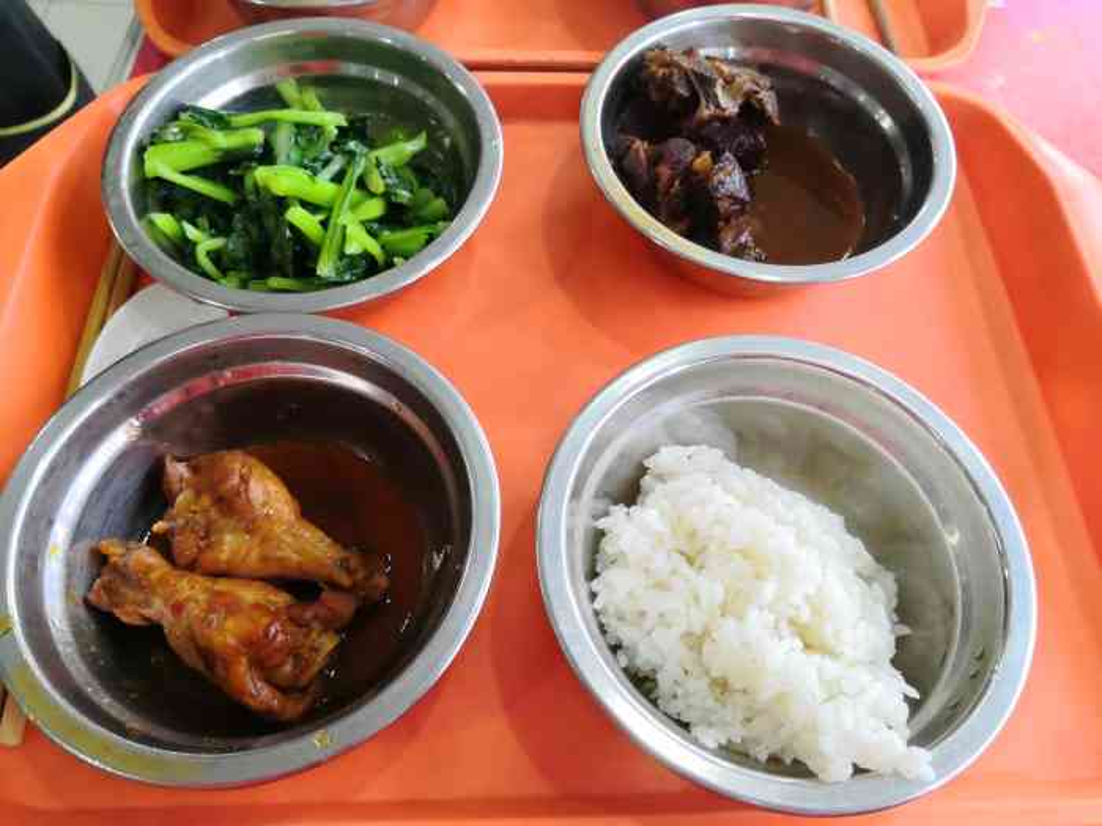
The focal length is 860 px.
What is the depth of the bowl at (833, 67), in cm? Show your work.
Edges: (583, 149), (956, 149)
Actual span ≈ 14.4 cm
Apparent span = 956 - 583 = 373 px
Depth = focal length × actual span / apparent span = 860 × 14.4 / 373 = 33.2 cm
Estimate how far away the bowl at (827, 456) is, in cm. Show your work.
Edges: (536, 568), (1035, 571)
Actual span ≈ 15.0 cm
Apparent span = √((1035 - 536)² + (571 - 568)²) = 499 px
Depth = focal length × actual span / apparent span = 860 × 15.0 / 499 = 25.9 cm
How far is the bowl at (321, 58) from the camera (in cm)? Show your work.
Edges: (103, 165), (504, 165)
Actual span ≈ 14.9 cm
Apparent span = 504 - 103 = 401 px
Depth = focal length × actual span / apparent span = 860 × 14.9 / 401 = 32.0 cm
